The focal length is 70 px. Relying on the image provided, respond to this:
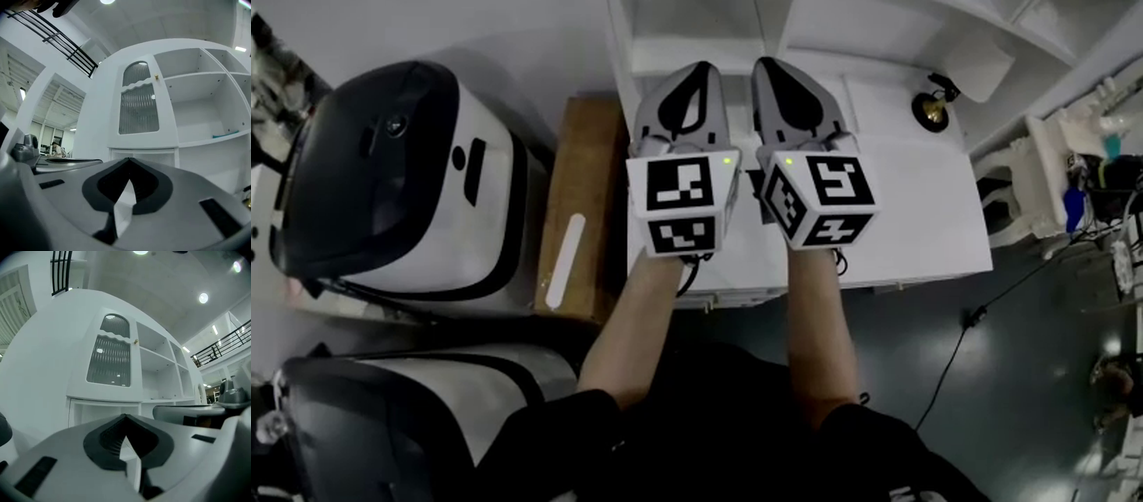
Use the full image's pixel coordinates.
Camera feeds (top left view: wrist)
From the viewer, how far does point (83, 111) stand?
3.999ft

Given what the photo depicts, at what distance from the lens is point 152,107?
288 mm

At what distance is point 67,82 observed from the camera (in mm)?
1138

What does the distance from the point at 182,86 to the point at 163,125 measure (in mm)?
284

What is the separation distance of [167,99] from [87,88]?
1.794 m

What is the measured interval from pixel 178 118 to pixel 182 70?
0.463 meters

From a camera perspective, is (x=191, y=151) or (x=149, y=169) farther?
(x=191, y=151)

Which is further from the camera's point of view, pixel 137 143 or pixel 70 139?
pixel 70 139

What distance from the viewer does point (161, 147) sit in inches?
9.02

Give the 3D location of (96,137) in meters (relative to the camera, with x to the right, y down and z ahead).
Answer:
(-0.316, 0.133, 0.787)

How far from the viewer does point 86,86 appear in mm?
1483

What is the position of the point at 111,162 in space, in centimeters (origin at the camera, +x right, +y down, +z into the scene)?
(-1.9, 4.9, 9.2)

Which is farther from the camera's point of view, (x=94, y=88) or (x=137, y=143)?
(x=94, y=88)

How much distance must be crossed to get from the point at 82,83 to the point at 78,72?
0.917ft

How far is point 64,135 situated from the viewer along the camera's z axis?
522.2cm

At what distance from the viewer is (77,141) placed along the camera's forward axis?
1047 mm

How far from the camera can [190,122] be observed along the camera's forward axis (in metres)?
0.377

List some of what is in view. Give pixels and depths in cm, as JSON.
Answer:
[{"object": "small knob", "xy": [156, 77], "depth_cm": 29.6}]
